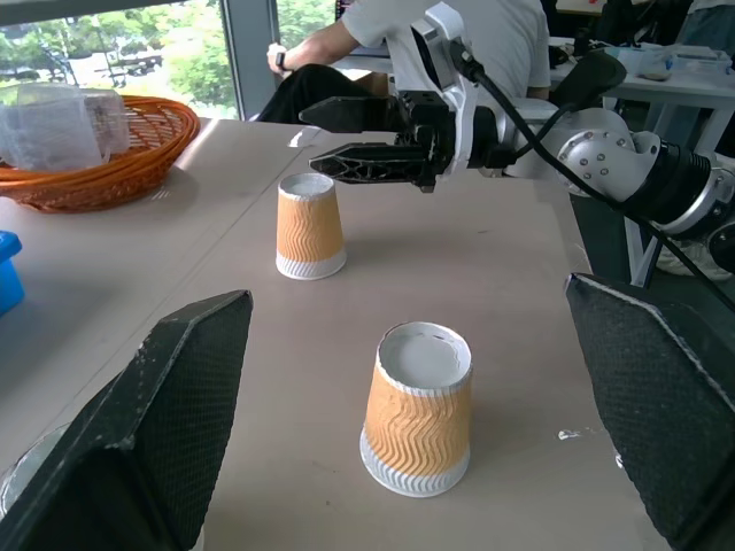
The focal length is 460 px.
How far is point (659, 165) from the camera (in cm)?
32.1
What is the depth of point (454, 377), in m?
0.235
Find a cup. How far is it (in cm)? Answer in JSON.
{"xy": [415, 439], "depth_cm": 23.9}
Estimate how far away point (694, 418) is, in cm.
6.2
